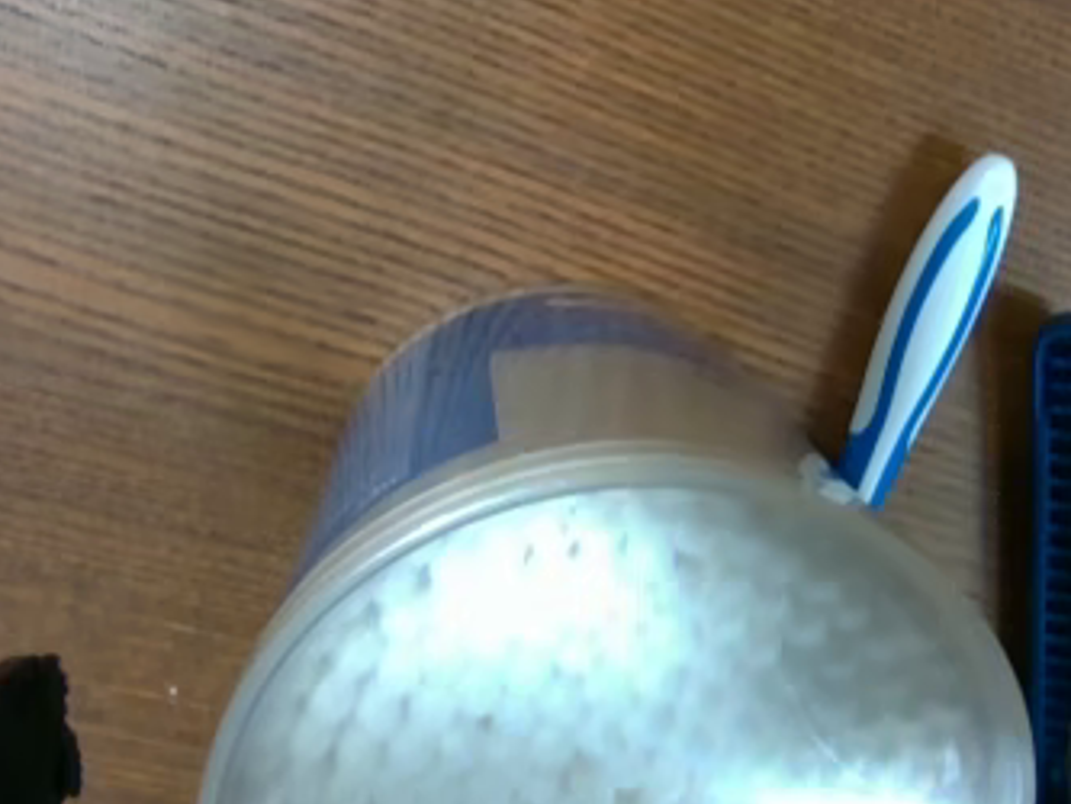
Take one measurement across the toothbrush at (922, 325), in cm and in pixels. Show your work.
Physical size ≈ 1.3 cm
Edge pixels: (889, 310), (962, 343)
Size in pixels = √((962 − 889)² + (343 − 310)²) = 80 px
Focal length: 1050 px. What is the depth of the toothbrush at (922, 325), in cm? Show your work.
Depth = focal length × physical size ÷ size in pixels = 1050 × 1.3 ÷ 80 = 17.1 cm
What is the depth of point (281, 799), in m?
0.10
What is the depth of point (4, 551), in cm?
17.2
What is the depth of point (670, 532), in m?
0.10
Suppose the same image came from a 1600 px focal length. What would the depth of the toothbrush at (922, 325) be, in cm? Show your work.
Depth = focal length × physical size ÷ size in pixels = 1600 × 1.3 ÷ 80 = 26.0 cm
